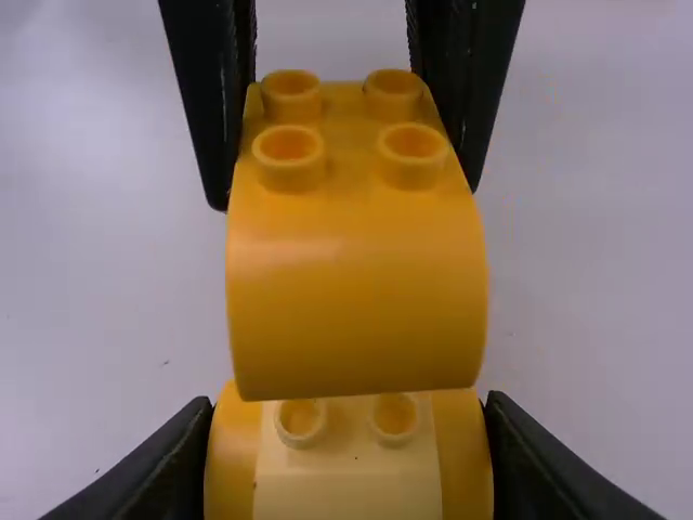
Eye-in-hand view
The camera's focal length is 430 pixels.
Is the surface at 183,335 at a shallower depth than the surface at 467,168? Yes or no?
no
What depth would a depth sensor at the camera report for the surface at 239,148?
about 0.064 m
depth check: the surface at 604,244 beyond the surface at 543,347? Yes or no?
yes
Judging from the image, how far is the surface at 370,309 from the surface at 604,244?
about 0.129 m
Of the surface at 370,309 and the surface at 517,319, which lies nearer to the camera?
the surface at 370,309
